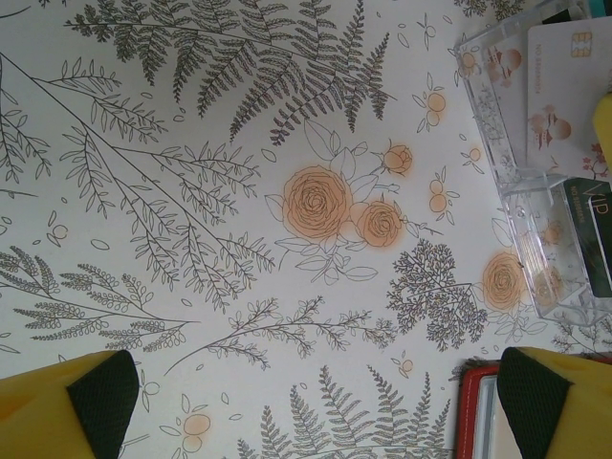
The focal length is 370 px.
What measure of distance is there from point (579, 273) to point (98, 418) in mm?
320

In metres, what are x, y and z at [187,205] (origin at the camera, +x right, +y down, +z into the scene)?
(-0.059, -0.012, 0.180)

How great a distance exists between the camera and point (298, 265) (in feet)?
0.659

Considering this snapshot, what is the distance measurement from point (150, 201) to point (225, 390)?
0.336 ft

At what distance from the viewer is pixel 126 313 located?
0.568 ft

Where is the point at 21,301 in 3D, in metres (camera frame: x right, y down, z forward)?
(-0.124, 0.031, 0.158)

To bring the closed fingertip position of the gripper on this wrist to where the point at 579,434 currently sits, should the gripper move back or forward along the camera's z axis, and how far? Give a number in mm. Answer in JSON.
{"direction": "back", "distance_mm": 27}

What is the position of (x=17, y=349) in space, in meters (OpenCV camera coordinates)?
(-0.126, 0.051, 0.159)

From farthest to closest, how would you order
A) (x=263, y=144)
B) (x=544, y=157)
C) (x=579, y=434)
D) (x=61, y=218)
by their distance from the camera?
(x=544, y=157) > (x=263, y=144) > (x=61, y=218) > (x=579, y=434)

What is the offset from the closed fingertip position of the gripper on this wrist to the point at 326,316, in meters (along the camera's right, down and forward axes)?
(0.008, 0.014, 0.115)

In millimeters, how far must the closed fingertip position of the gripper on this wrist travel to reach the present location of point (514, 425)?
49

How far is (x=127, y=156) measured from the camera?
0.556 feet

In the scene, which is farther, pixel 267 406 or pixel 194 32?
pixel 267 406

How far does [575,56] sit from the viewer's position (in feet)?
0.627

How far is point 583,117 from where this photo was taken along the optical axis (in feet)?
0.653

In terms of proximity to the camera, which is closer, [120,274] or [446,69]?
[120,274]

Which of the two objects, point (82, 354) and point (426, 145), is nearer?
point (82, 354)

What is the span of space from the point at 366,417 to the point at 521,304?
135 mm

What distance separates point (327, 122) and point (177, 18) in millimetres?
88

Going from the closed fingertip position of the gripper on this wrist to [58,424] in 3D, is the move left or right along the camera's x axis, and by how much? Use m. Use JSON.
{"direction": "left", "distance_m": 0.048}

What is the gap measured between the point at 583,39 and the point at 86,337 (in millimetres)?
280

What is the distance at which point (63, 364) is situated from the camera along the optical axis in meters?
0.082

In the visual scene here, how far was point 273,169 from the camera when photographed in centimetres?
19.3

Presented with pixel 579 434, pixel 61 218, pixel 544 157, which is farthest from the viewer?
pixel 544 157

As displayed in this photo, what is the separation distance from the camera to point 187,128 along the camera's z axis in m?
0.178

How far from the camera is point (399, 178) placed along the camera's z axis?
0.220 m

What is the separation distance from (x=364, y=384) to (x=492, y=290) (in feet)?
0.357
